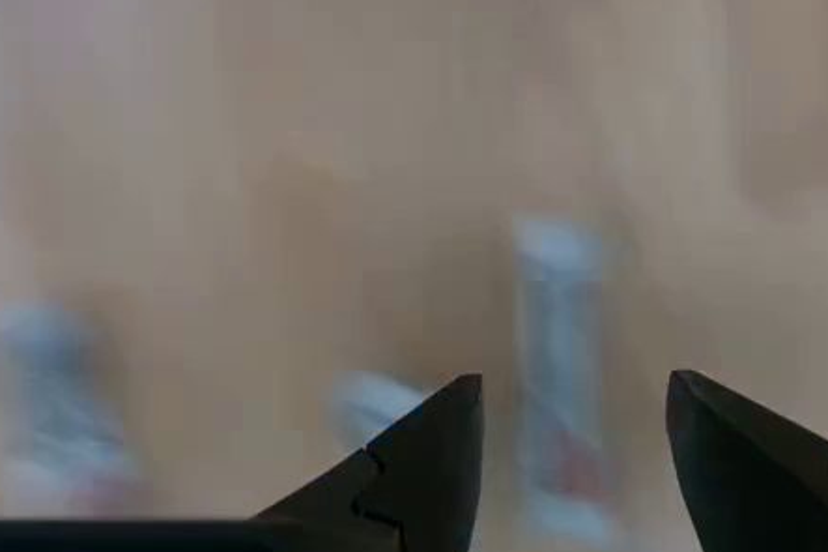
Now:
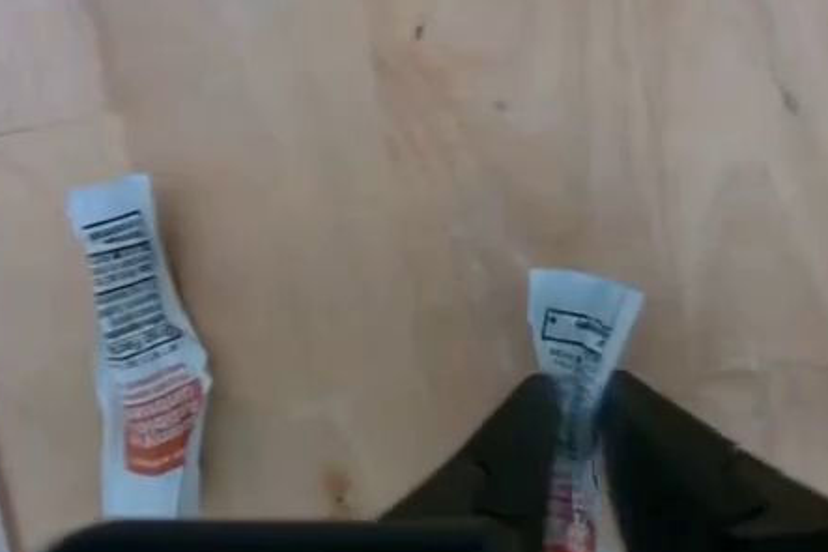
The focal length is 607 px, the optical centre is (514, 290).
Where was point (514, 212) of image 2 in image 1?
[388, 342]
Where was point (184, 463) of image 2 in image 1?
hidden
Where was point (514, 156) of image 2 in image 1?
[387, 295]
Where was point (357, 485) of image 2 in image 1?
out of view
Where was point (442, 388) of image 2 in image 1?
hidden
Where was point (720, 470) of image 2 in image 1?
on the gripper
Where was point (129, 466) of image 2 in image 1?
out of view
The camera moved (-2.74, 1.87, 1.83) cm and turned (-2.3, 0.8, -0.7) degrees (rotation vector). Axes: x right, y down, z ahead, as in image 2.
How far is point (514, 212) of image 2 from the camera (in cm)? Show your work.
In image 1: (388, 342)
Lens distortion: small
With the camera's turn undone = (388, 342) rotated by (2.3, -0.8, 0.7) degrees = (379, 316)
Disparity in x = 379 - 514 = -135 px
Pixels from centre = 379 - 514 = -135 px
Depth = (focal length · move right - pixels from centre · move ahead) / disparity = (607 · (-2.74) - (-135) · 1.83) / (-135) = (-1663.18 - (-247.05)) / (-135) = -1416.13 / (-135) = 10.5 cm
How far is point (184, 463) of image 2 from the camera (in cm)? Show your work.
In image 1: hidden, so can't triangulate
Depth ≈ 11.2 cm
